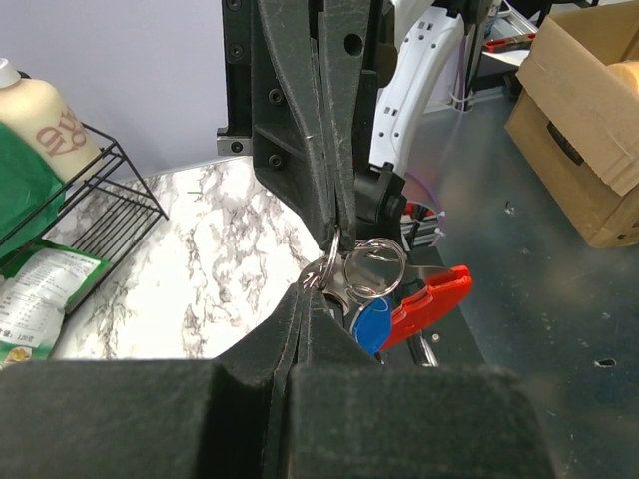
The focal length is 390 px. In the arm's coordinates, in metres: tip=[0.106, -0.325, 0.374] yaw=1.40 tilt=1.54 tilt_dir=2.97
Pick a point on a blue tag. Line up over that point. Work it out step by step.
Blue tag: pixel (375, 324)
Where the gripper would land: (356, 461)
Error right in the picture ≈ 0.025 m
Error up in the picture ≈ -0.005 m (measured in the arm's xy plane; from this camera angle, the point appears above the landing spot)
Picture right, in the arm's axes = (cos(yaw), sin(yaw)) = (cos(1.40), sin(1.40)) = (0.170, 0.985)
Picture up, in the arm's axes = (-sin(yaw), cos(yaw)) = (-0.985, 0.170)
Move = error right × picture right + error up × picture up = 0.025 × (0.170, 0.985) + (-0.005) × (-0.985, 0.170) = (0.009, 0.024) m
Target = tip + move = (0.106, -0.325) + (0.009, 0.024) = (0.115, -0.301) m
Length of the move = √(0.009² + 0.024²) = 0.026 m
Already lined up (within 0.02 m)? 0.026 ≥ 0.02, so no
